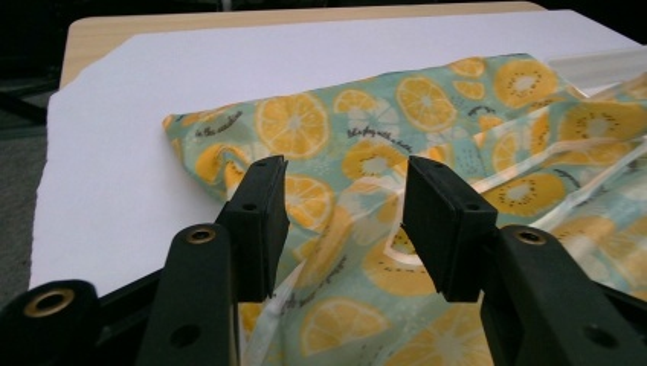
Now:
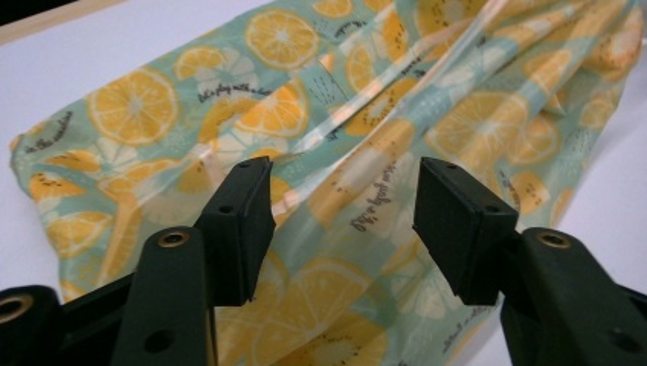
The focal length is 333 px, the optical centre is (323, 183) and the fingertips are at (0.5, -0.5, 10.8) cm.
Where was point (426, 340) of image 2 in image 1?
out of view
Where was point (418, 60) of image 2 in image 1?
[552, 159]
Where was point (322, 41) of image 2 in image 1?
[459, 116]
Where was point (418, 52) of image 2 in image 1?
[552, 152]
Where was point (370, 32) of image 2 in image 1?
[522, 125]
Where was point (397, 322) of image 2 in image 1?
out of view
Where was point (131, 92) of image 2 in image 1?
[294, 110]
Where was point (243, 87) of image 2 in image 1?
[385, 135]
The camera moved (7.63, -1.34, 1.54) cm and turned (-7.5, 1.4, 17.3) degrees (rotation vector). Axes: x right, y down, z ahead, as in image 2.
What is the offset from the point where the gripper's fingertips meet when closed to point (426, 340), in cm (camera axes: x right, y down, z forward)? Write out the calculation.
Match in image 1: out of view, so can't triangulate
Depth ≈ 13.9 cm
Right of the camera = (x − centre x) × depth / focal length = (426 − 323) × 13.9 / 333 = 4.3 cm
Down from the camera = (y − centre y) × depth / focal length = (340 − 183) × 13.9 / 333 = 6.6 cm
From the fingertips = (right, down, depth) − fingertips = (4.3, 6.6, 13.9) − (0.5, -0.5, 10.8) = (3.8, 7.1, 3.1) cm
Would closing now pinch that exact spot? no
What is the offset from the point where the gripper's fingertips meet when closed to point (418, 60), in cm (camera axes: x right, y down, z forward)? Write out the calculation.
Match in image 1: (552, 159)
Lens distortion: small
Without the rotation = (552, 159) rotated by (7.5, -1.4, -17.3) degrees = (523, 48)
Disparity in x = 523 − 418 = 105 px
Pixels from centre = 523 − 323 = 200 px
Depth = (focal length × move right − pixels from centre × move ahead) / disparity = (333 × 7.63 − 200 × 1.54) / 105 = (2540.79 − 308) / 105 = 2232.79 / 105 = 21.3 cm
Right of the camera = (x − centre x) × depth / focal length = (418 − 323) × 21.3 / 333 = 6.1 cm
Down from the camera = (y − centre y) × depth / focal length = (60 − 183) × 21.3 / 333 = -7.9 cm
From the fingertips = (right, down, depth) − fingertips = (6.1, -7.9, 21.3) − (0.5, -0.5, 10.8) = (5.6, -7.4, 10.5) cm
Would closing now pinch that exact spot? no
